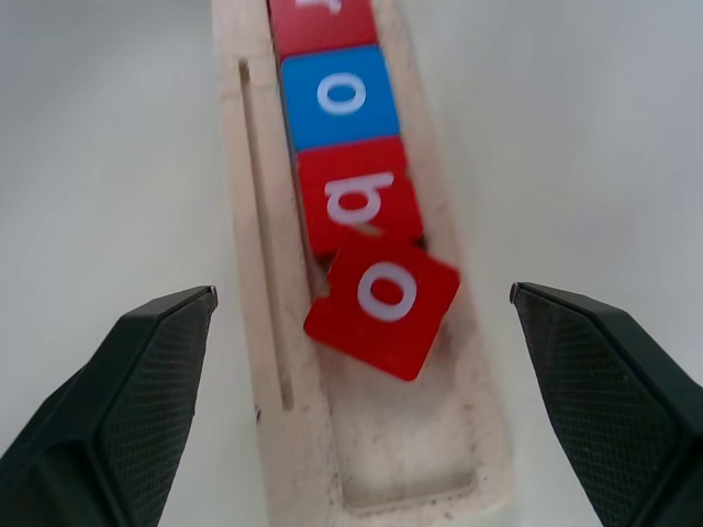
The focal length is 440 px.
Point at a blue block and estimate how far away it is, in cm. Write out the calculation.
Location: (337, 92)
Edges: (287, 105), (390, 88)
Apparent size = √((390 − 287)² + (105 − 88)²) = 104 px
Actual size ≈ 2.8 cm
Depth = focal length × actual size / apparent size = 440 × 2.8 / 104 = 11.8 cm
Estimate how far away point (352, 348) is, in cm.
9.6
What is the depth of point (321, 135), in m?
0.114
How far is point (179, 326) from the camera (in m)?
0.081
